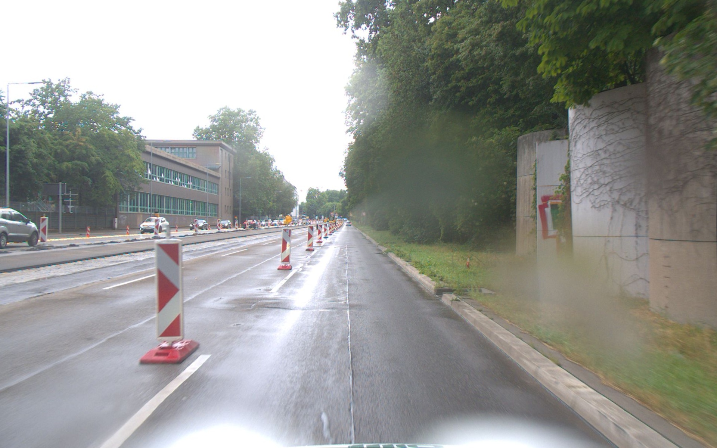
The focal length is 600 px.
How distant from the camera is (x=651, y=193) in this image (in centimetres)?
1020

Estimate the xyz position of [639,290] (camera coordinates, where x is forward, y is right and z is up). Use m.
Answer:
(12.52, 5.70, -1.39)

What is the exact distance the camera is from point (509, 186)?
80.9 ft

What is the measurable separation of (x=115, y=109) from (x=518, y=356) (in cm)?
6599

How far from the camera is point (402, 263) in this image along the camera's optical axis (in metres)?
21.9

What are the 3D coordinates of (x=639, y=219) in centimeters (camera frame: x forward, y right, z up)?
(1249, 570, 2)

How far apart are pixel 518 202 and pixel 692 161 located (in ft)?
49.3

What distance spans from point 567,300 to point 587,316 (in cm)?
249

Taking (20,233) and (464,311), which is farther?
(20,233)

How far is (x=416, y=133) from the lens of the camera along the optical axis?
33.7 metres

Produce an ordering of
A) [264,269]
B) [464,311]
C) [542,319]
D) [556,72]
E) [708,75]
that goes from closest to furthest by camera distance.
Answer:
[708,75] < [542,319] < [464,311] < [556,72] < [264,269]

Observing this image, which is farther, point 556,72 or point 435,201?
point 435,201

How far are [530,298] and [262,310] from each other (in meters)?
4.83

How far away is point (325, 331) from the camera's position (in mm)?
8310

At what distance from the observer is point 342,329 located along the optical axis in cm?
851

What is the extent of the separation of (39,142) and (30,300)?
45743 millimetres

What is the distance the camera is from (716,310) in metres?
8.45

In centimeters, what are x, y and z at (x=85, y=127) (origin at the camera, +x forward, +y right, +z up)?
(5759, -2663, 843)

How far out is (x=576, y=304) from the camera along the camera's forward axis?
10575 millimetres

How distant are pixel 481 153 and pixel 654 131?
15272 millimetres

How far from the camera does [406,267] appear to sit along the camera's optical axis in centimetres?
2011

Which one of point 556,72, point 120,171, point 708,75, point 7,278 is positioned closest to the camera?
point 708,75

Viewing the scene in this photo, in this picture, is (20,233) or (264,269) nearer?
(264,269)
